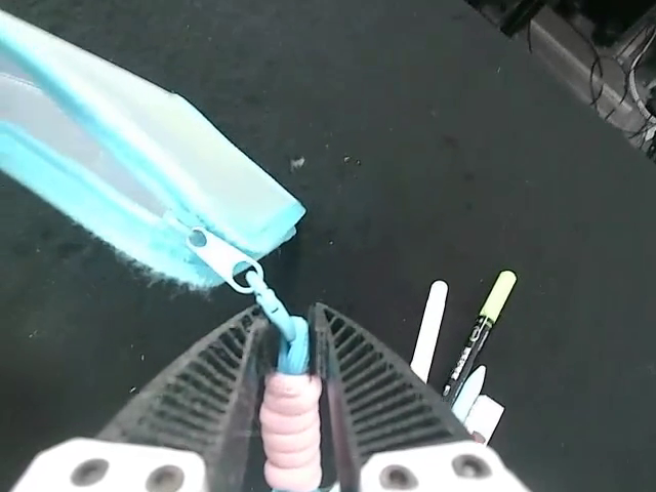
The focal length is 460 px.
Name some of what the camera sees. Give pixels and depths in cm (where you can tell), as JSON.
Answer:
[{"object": "silver zip slider", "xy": [202, 243]}, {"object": "yellow-capped black marker", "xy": [481, 332], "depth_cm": 33.1}, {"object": "white stick", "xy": [429, 326], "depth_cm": 32.6}, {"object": "pink ribbed tag", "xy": [289, 405], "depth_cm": 13.0}]

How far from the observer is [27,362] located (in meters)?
0.278

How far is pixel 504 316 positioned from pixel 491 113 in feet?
0.543

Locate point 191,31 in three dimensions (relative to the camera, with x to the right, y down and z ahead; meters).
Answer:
(-0.099, -0.157, 0.352)

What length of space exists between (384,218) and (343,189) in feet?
0.122

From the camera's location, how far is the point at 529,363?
33.3 cm

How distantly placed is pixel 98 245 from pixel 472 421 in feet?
0.888

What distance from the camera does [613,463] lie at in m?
0.324

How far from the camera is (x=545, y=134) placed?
15.22 inches

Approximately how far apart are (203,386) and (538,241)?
32.6cm

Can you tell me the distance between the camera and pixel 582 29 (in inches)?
54.98

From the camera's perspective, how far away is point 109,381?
28.3 cm

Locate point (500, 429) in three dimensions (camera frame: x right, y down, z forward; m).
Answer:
(0.121, 0.129, 0.317)

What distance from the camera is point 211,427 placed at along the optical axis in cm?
8.6

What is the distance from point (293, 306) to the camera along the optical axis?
0.315m
